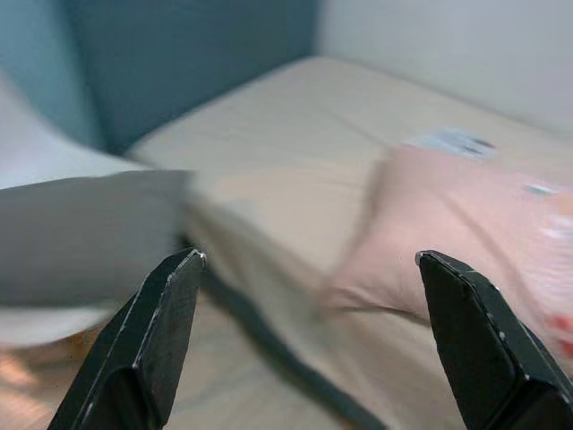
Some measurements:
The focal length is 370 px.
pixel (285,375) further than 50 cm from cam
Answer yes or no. Yes.
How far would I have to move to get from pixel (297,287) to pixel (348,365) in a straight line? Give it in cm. 17 cm.
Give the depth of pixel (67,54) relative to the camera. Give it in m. 0.82 m.
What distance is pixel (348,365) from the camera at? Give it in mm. 669 mm.
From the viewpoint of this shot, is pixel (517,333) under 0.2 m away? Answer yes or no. Yes.
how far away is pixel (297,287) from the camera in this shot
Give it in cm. 68 cm.
